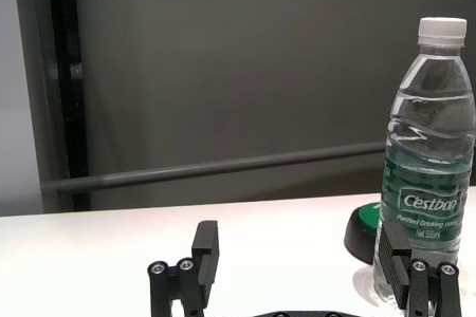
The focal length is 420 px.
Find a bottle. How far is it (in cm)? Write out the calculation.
Position in the image: (433, 118)
Endpoints: (388, 134), (473, 146)
Apparent size = sqrt((473 - 388)**2 + (146 - 134)**2) = 86 px
Actual size ~ 5.9 cm
Depth = focal length * actual size / apparent size = 420 * 5.9 / 86 = 28.8 cm
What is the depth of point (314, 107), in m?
1.020
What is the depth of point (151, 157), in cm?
90.1
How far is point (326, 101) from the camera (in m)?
1.030
